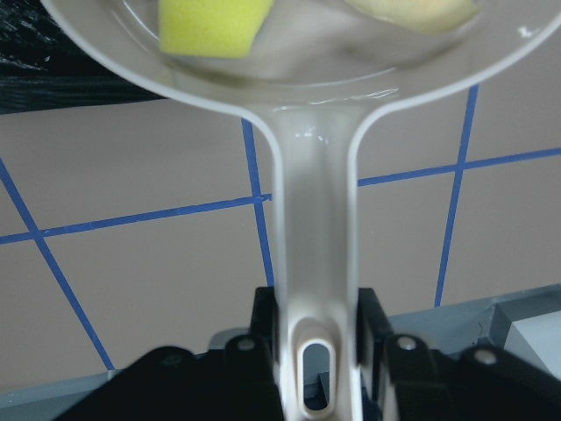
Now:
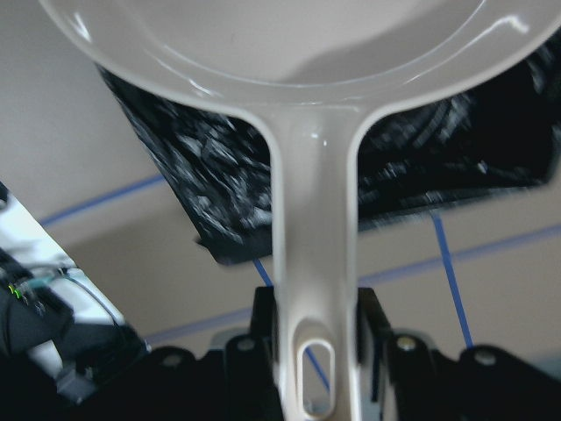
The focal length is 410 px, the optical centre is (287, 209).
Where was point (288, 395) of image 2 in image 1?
moved
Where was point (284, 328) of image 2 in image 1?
moved
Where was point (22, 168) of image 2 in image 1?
out of view
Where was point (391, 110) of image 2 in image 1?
moved
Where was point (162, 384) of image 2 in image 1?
on the gripper
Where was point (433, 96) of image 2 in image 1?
moved
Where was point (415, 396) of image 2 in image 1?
on the gripper
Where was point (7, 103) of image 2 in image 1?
out of view
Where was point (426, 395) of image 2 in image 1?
on the gripper
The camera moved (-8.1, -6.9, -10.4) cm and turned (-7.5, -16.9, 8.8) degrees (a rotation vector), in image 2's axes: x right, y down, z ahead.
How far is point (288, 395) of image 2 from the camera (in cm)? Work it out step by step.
In image 1: it moved, so can't triangulate
Depth ≈ 15.1 cm
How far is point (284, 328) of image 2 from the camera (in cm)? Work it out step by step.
In image 1: it moved, so can't triangulate
Depth ≈ 15.3 cm
